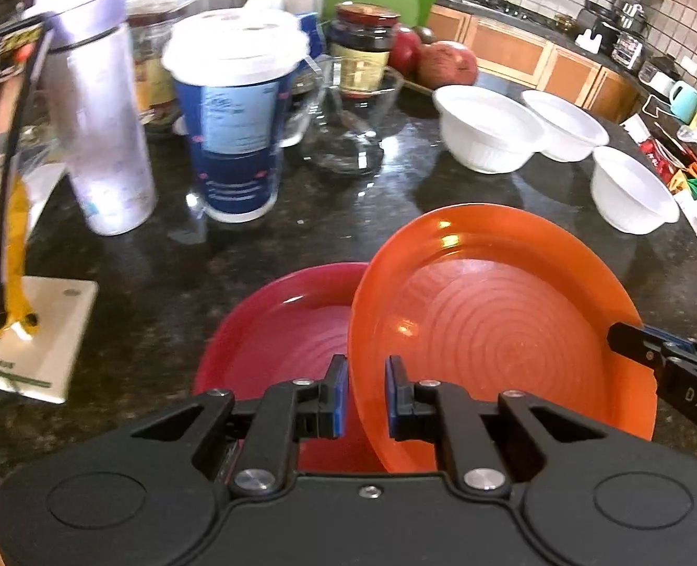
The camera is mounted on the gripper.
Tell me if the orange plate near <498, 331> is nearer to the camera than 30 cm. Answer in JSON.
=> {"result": true}
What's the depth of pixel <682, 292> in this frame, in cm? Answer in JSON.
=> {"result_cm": 33.5}
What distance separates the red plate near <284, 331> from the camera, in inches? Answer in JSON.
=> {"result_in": 9.1}
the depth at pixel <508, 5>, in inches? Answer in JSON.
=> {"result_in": 82.6}
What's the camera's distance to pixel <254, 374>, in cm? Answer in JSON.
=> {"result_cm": 21.3}
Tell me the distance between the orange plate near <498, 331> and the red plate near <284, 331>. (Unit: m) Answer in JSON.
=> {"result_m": 0.124}
